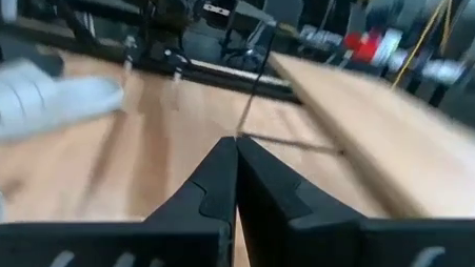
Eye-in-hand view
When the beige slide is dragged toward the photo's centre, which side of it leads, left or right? right
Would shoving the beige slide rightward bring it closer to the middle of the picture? yes
